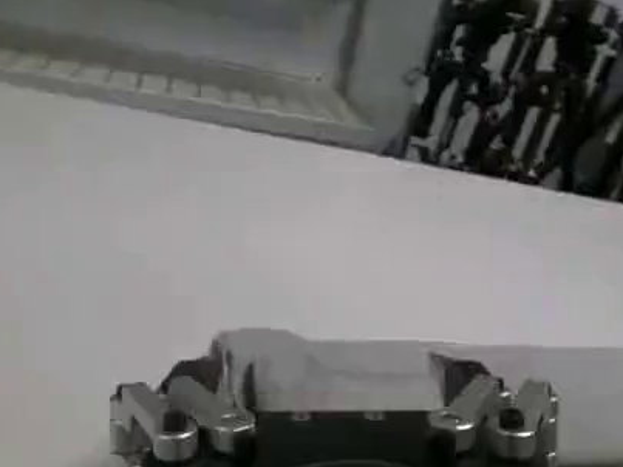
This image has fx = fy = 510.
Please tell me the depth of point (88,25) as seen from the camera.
~47.2 inches
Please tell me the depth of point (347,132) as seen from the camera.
~40.9 inches
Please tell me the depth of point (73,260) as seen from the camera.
~12.8 inches
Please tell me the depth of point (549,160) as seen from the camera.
~57.7 inches
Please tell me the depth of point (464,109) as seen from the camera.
~46.9 inches
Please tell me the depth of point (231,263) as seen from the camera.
~14.5 inches
